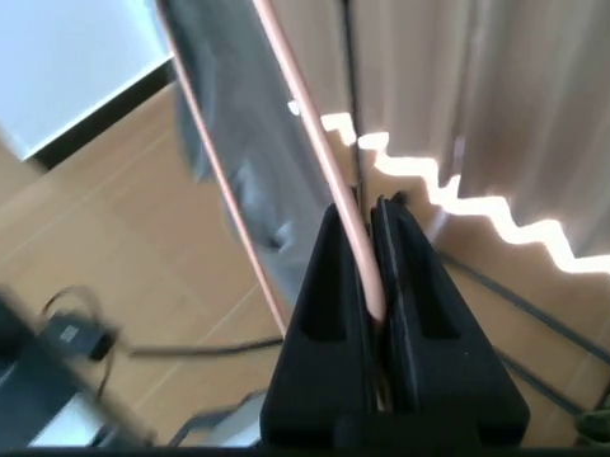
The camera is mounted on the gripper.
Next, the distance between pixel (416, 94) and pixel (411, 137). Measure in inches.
~7 inches
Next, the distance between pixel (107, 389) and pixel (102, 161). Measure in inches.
~35 inches
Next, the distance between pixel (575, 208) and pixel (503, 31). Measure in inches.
~21 inches
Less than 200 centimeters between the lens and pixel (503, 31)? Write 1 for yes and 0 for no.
1
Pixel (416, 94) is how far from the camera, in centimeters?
~108 centimeters
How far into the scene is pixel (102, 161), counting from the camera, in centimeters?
~170 centimeters
